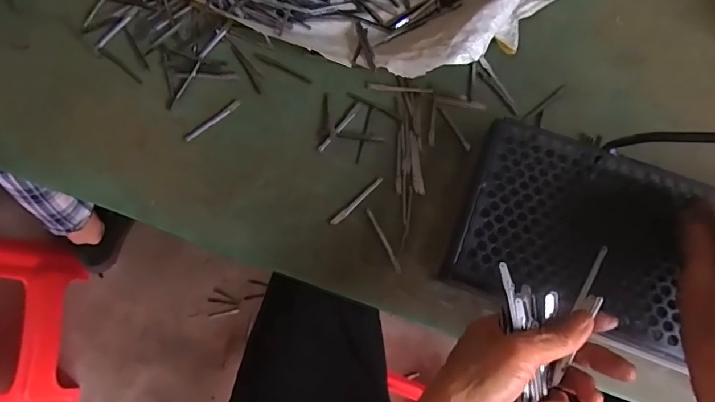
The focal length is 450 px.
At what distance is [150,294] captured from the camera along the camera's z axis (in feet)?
3.302

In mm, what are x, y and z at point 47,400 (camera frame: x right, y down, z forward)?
(-602, 387, 883)

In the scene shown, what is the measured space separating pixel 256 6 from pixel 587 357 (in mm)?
447

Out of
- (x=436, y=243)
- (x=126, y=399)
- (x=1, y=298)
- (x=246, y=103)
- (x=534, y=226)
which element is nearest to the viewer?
(x=534, y=226)

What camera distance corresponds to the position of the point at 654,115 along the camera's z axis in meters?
0.471

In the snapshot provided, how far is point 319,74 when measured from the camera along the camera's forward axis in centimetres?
48.8

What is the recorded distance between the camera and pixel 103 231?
95.4 cm

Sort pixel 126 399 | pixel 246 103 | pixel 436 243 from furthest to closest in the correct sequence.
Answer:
pixel 126 399 → pixel 246 103 → pixel 436 243

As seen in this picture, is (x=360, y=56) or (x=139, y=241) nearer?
(x=360, y=56)

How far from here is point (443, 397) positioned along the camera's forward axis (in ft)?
0.864

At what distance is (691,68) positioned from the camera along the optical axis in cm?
48.8

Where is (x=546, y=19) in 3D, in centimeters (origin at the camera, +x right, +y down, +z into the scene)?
(20.5, -19.7, 49.3)

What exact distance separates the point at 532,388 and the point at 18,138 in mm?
531

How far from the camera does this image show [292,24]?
1.633 ft

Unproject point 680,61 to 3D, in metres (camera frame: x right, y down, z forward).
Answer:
(0.349, -0.151, 0.490)

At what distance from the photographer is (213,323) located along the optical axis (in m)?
1.000

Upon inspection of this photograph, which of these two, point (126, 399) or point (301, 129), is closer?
point (301, 129)

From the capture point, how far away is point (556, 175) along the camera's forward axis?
0.384 meters

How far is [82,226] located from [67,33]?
49.5 centimetres

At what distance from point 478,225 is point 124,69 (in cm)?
40.4

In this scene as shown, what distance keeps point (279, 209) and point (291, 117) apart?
0.101 m

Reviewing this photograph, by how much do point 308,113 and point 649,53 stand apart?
37.4 cm
